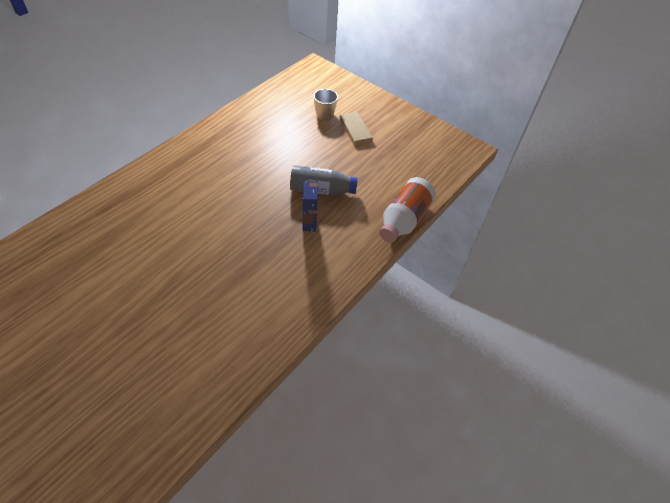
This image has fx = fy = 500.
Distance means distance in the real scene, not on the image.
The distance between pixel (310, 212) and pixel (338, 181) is 3.8 inches.
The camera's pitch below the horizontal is 52 deg.
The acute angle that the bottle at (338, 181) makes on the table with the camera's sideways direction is 7 deg.
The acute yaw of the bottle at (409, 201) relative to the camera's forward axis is 28 deg.
